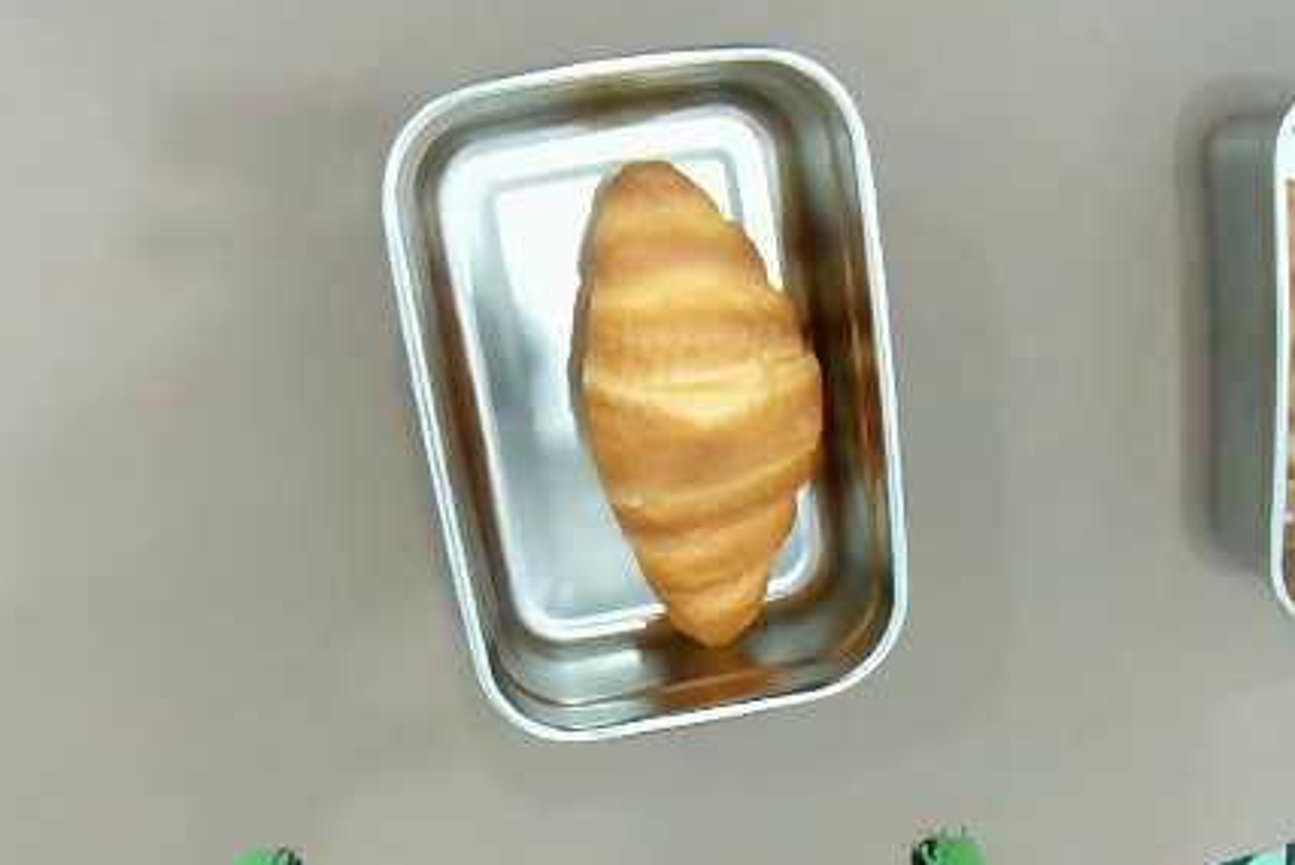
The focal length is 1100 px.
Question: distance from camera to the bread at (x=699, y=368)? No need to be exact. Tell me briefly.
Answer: Looks like 29 cm.

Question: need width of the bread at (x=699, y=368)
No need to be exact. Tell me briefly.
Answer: 7 cm

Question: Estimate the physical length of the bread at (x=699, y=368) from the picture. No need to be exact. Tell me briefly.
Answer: Best guess, 14 cm.

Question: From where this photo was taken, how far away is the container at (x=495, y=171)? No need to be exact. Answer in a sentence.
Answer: The camera is 31 cm from the container at (x=495, y=171).

